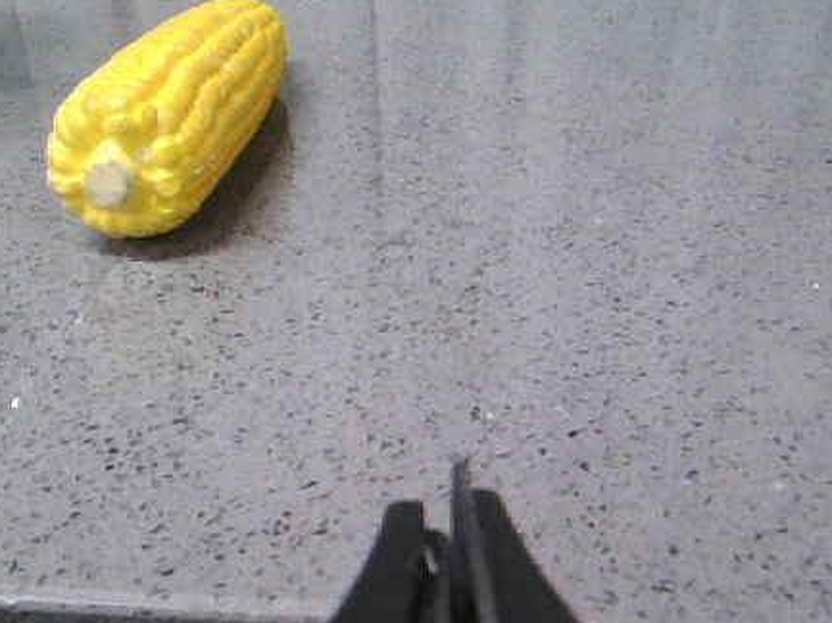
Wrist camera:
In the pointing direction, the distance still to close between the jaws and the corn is eighteen centimetres.
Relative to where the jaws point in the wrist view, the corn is three centimetres up.
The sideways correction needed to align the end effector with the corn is eight centimetres left.
